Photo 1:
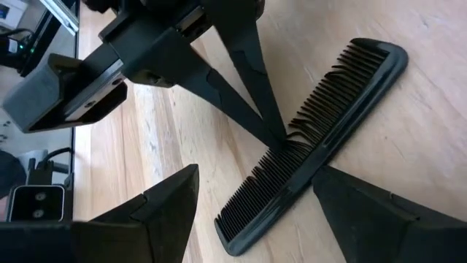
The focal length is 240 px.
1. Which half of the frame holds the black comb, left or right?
right
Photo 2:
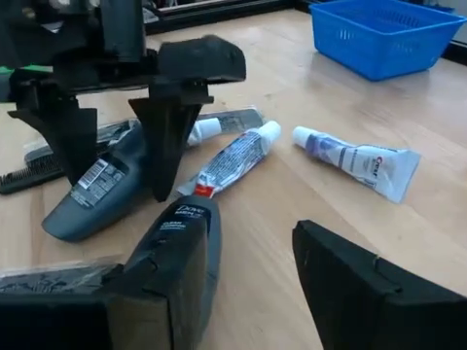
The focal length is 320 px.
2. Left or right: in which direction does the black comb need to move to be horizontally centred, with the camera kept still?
right
